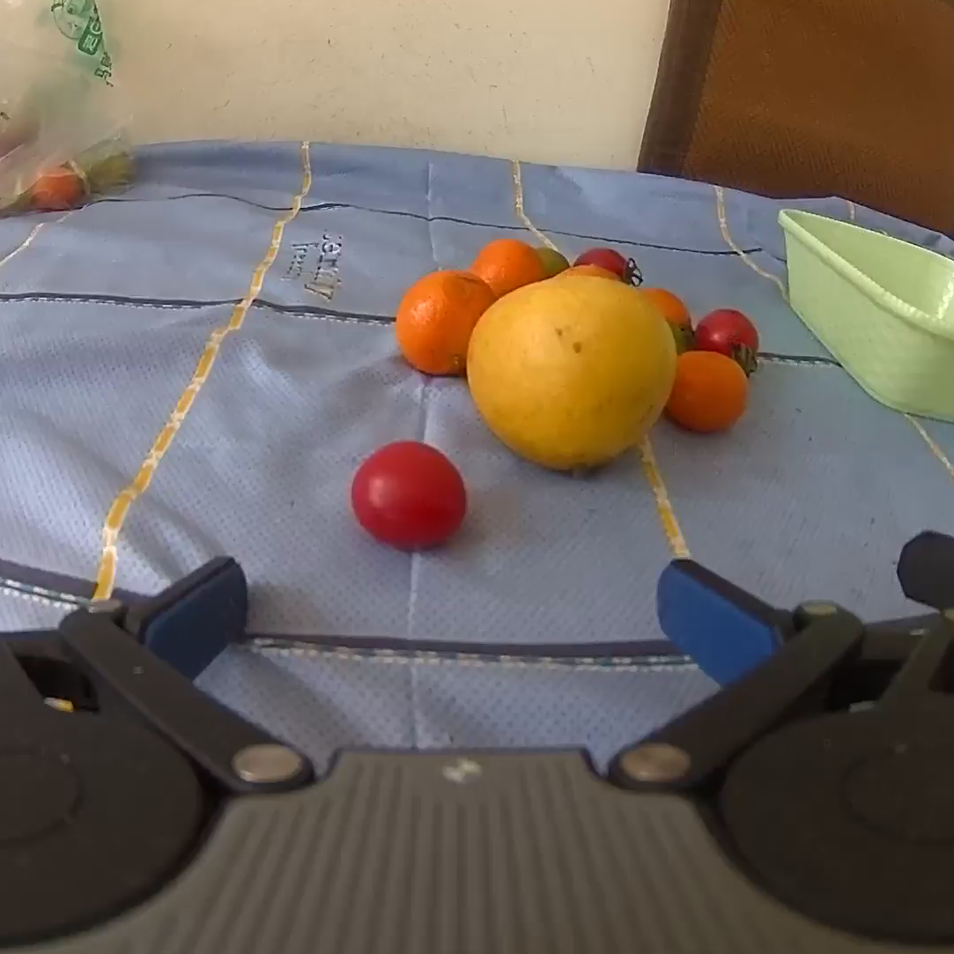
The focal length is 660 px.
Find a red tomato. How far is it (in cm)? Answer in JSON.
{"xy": [408, 491], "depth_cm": 16.1}
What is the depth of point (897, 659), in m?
0.075
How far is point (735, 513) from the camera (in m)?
0.196
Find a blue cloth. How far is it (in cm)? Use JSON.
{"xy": [21, 359], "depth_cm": 21.2}
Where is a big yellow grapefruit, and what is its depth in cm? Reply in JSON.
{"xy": [569, 375], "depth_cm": 17.2}
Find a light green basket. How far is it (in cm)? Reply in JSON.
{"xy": [931, 339], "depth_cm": 23.1}
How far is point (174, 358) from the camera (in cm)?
22.6
